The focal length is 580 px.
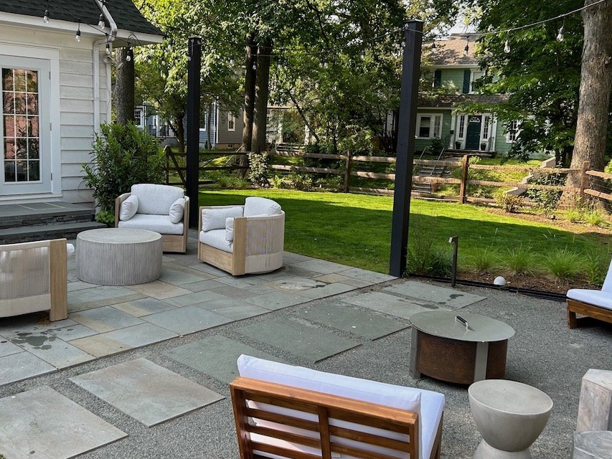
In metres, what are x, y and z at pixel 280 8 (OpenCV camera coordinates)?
(-0.68, -5.79, 15.00)

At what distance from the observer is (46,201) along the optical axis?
363 inches

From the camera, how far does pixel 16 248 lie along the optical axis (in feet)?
15.4

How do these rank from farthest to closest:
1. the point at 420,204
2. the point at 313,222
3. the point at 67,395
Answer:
1. the point at 420,204
2. the point at 313,222
3. the point at 67,395

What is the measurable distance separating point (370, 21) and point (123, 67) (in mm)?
7267

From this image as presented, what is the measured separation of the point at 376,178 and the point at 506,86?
4.19 metres

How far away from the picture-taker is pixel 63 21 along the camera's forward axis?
8574mm

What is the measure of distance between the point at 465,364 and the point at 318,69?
1624 cm

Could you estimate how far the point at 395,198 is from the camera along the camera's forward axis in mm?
7227

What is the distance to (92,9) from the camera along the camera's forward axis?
362 inches

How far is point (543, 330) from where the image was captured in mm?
5685

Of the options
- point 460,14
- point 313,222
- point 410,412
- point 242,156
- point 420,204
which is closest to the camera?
point 410,412

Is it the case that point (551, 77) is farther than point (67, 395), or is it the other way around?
point (551, 77)

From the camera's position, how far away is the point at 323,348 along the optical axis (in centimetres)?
491

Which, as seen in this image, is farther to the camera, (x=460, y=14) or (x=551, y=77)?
(x=460, y=14)

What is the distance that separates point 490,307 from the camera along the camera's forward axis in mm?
6382

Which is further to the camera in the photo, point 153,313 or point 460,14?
point 460,14

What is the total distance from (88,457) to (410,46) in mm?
5537

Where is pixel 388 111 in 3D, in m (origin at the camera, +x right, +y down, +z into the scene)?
(3.12, -4.50, 22.13)

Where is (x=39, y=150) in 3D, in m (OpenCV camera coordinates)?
(-4.35, -1.28, 9.18)

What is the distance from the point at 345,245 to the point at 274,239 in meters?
2.23

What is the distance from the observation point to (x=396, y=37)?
1710 centimetres

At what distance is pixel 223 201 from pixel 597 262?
7.95 meters
